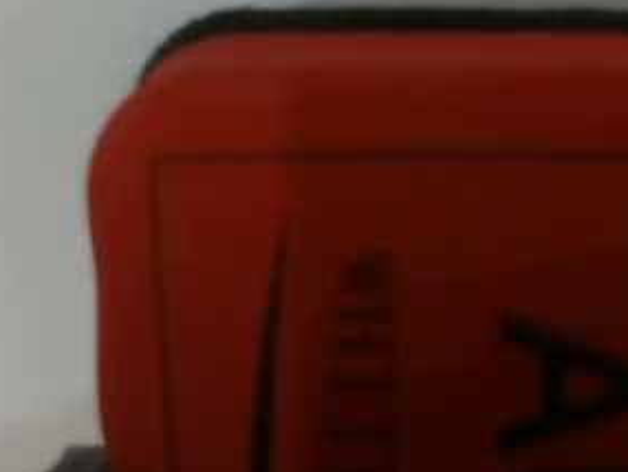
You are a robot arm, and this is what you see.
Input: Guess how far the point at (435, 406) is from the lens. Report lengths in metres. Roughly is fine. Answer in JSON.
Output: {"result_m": 0.12}
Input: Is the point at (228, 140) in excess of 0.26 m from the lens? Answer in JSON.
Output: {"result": false}
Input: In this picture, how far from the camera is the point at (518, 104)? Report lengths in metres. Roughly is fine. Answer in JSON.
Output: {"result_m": 0.11}
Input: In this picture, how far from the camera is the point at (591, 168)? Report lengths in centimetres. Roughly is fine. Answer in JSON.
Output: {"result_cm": 11}
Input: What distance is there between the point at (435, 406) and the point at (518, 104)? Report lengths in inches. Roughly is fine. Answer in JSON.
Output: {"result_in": 1}
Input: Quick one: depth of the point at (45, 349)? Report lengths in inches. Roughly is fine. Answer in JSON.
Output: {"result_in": 8}
